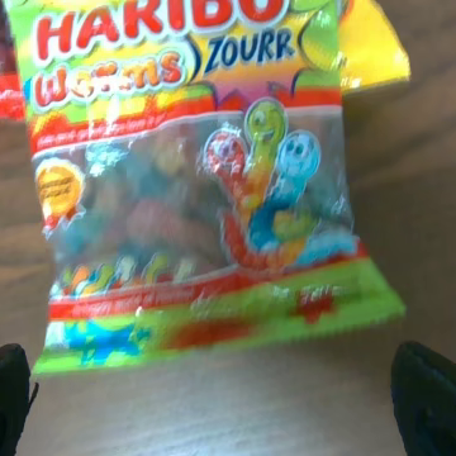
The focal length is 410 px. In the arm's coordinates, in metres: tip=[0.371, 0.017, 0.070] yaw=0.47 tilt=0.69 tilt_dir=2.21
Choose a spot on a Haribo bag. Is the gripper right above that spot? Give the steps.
Haribo bag: at (184, 109)
Spot straight below the gripper: (229, 356)
Error right in the image ≈ -0.016 m
Error up in the image ≈ 0.097 m
Image right, in the arm's axes = (cos(yaw), sin(yaw)) = (cos(0.47), sin(0.47)) = (0.892, 0.453)
Image up, in the arm's axes = (-sin(yaw), cos(yaw)) = (-0.453, 0.892)
Move = error right · image right + error up · image up = -0.016 · (0.892, 0.453) + 0.097 · (-0.453, 0.892) = (-0.058, 0.079) m
New position = tip + move = (0.371, 0.017) + (-0.058, 0.079) = (0.313, 0.096) m
Distance to move = √((-0.058)² + 0.079²) = 0.098 m
Lined up (within 0.02 m)? 0.098 ≥ 0.02, so no
